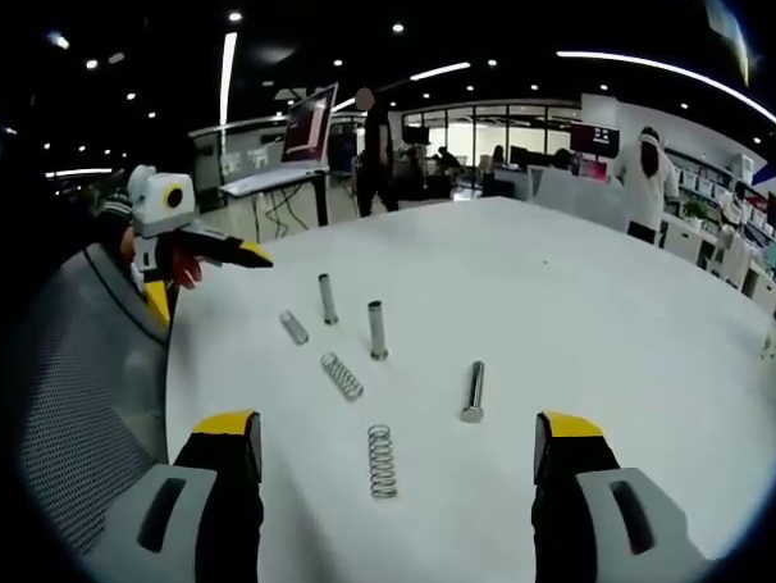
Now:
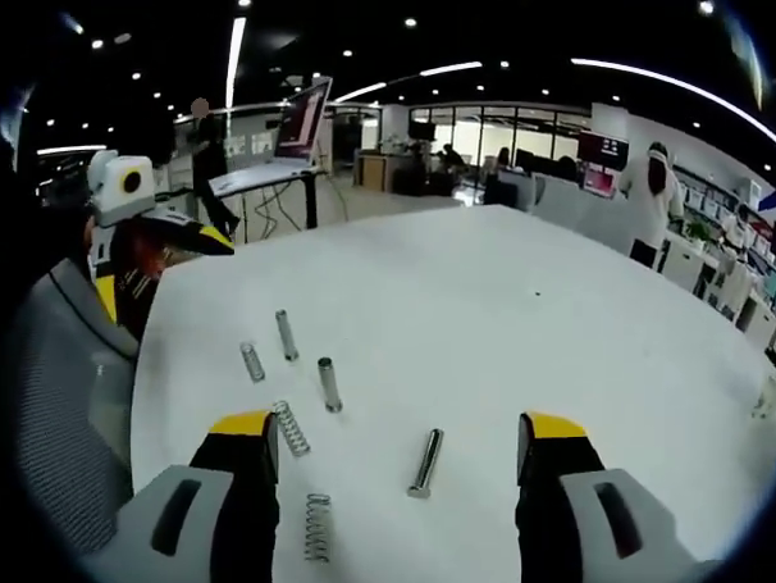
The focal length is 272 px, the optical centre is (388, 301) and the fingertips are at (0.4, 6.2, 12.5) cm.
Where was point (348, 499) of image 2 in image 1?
[407, 429]
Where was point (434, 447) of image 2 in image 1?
[478, 376]
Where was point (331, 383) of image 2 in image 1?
[379, 329]
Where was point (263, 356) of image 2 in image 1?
[304, 322]
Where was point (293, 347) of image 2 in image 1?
[333, 312]
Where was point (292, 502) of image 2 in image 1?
[350, 440]
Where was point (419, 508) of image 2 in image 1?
[473, 429]
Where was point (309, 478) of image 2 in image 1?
[365, 416]
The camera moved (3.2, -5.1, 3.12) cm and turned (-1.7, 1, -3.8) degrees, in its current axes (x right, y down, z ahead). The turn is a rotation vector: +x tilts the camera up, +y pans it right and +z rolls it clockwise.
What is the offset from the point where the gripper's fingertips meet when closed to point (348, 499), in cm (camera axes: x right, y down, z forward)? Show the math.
In image 1: (407, 429)
Lens distortion: too large to triangulate
Depth by eye: about 15.4 cm
Right of the camera: about -2.8 cm
Down from the camera: about 14.1 cm
From the fingertips = (right, down, depth) - fingertips = (-2.8, 14.1, 15.4) - (0.4, 6.2, 12.5) = (-3.2, 7.9, 2.9) cm
Would closing now pinch that exact spot? no
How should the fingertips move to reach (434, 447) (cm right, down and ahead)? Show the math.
In image 1: (478, 376)
Lens distortion: too large to triangulate
Depth by eye: about 18.6 cm
Right of the camera: about 3.6 cm
Down from the camera: about 11.3 cm
From the fingertips = (right, down, depth) - fingertips = (3.6, 11.3, 18.6) - (0.4, 6.2, 12.5) = (3.2, 5.1, 6.1) cm
Would closing now pinch that exact spot? no
